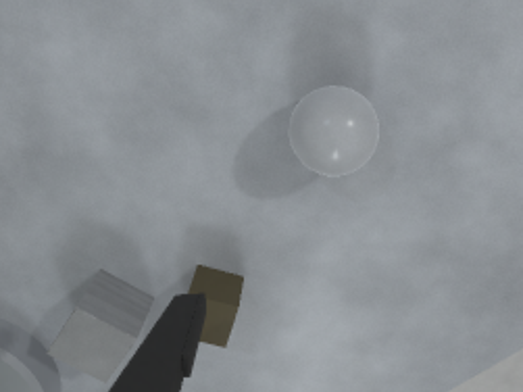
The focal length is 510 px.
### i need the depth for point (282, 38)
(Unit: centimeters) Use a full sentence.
Point (282, 38) lies at roughly 22.6 cm from the camera.

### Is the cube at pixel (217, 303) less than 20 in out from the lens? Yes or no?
yes

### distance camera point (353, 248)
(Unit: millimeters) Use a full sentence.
The distance from the camera to point (353, 248) is 271 mm.

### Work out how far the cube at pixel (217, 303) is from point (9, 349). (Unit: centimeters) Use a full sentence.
The distance of the cube at pixel (217, 303) from point (9, 349) is about 12.0 cm.

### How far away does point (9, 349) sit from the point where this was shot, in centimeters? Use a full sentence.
Point (9, 349) lies at roughly 29.4 cm from the camera.

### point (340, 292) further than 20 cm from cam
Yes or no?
yes

